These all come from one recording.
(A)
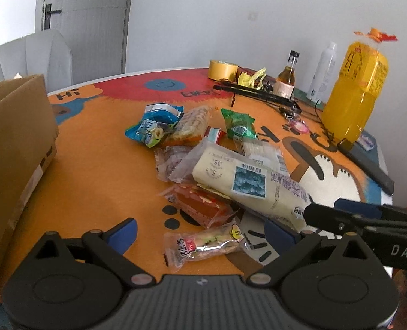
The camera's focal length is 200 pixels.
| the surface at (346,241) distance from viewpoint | 7.4 cm |
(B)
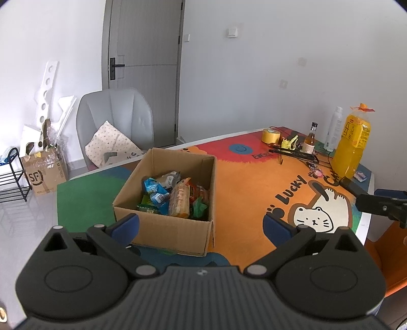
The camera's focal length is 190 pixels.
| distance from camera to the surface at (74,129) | 153.7 cm |
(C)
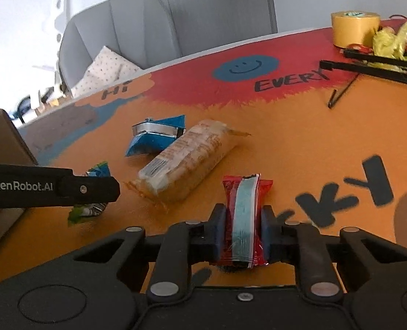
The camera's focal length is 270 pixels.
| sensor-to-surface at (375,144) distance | 19.1 cm |
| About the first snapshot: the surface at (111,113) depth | 30.1 cm |
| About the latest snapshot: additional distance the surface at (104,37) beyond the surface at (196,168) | 74.5 cm |
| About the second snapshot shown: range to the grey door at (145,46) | 161.0 cm |
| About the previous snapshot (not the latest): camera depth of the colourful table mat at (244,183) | 52.8 cm |
